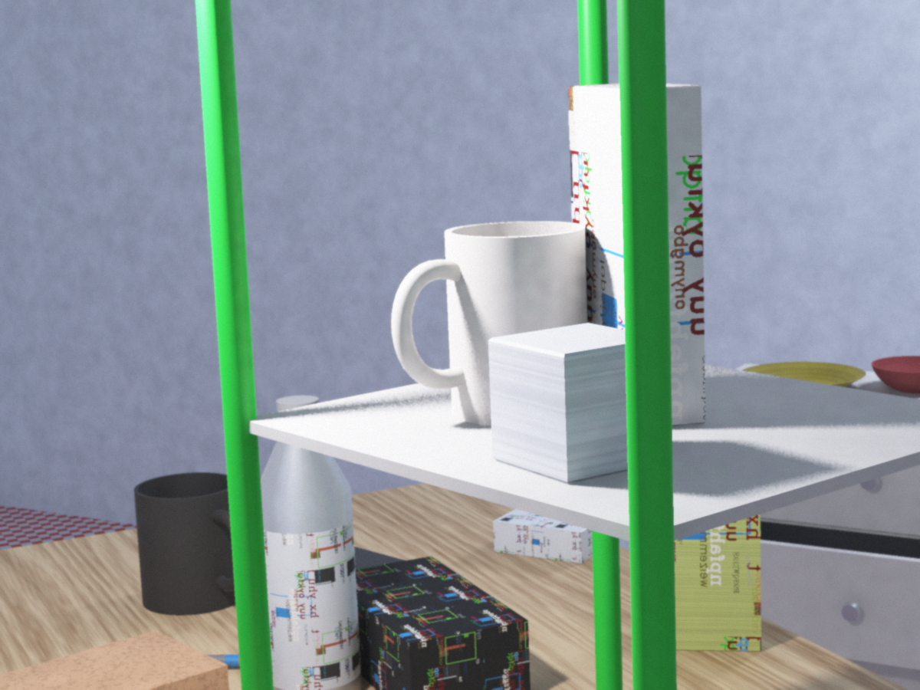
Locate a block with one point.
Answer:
[560, 402]

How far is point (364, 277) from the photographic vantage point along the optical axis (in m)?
4.539

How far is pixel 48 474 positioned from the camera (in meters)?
5.279

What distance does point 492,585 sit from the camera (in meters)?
1.450

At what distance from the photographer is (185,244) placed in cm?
483.6

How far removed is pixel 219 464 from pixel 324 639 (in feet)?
12.415

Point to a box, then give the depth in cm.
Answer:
[541, 537], 151.6 cm

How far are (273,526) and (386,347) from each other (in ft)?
11.071

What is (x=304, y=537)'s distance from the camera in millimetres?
1167

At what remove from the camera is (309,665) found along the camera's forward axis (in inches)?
46.60

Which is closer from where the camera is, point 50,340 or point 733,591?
point 733,591

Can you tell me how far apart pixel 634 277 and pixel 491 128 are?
3.671m

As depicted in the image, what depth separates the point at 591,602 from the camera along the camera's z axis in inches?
54.91

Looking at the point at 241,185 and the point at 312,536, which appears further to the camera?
the point at 312,536

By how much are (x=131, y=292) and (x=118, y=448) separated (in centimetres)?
49.7

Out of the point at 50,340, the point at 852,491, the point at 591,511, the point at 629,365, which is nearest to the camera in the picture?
the point at 629,365

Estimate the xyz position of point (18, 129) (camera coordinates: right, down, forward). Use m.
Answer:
(-1.342, -0.656, 5.088)

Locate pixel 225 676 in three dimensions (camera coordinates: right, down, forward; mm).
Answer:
(-160, 226, 1140)

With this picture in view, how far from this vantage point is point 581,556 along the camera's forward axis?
4.913 feet
